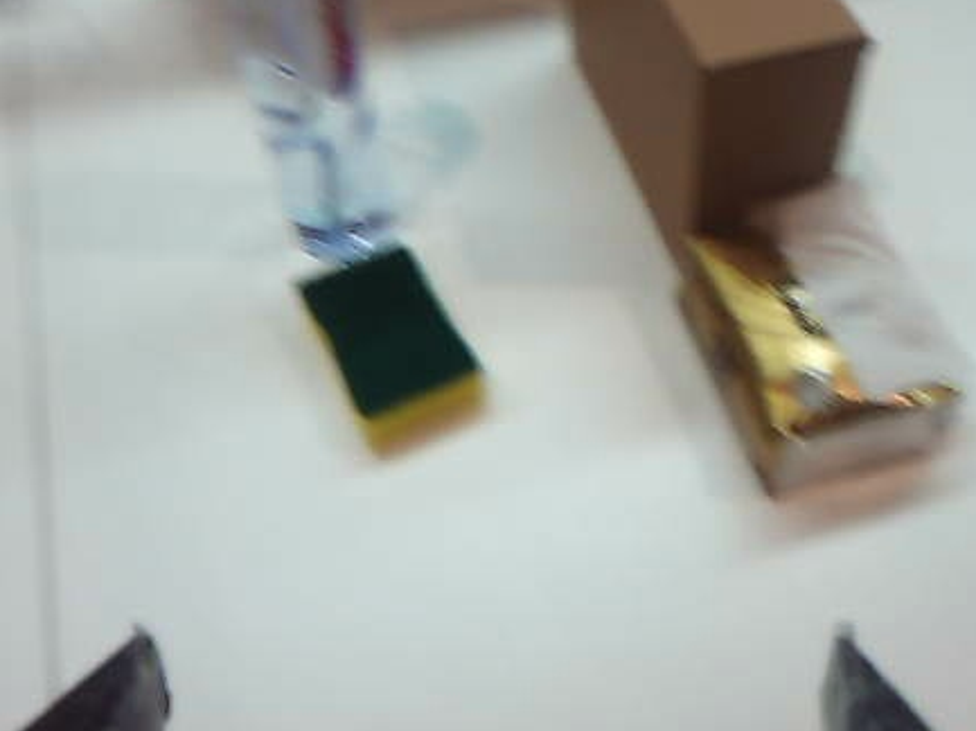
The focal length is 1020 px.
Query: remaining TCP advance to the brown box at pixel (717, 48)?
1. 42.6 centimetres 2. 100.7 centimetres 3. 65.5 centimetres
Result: 1
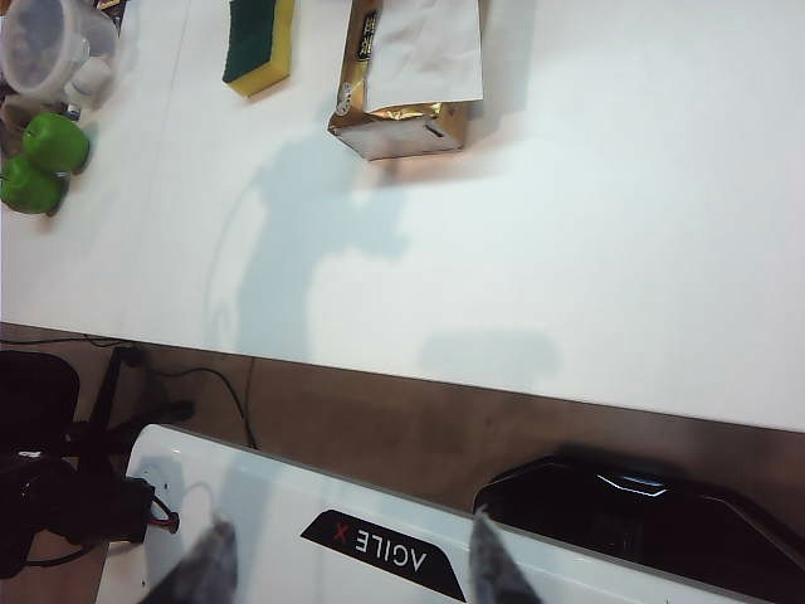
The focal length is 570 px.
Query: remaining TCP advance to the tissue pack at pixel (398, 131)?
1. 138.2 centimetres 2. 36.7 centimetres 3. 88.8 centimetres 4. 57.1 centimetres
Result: 2
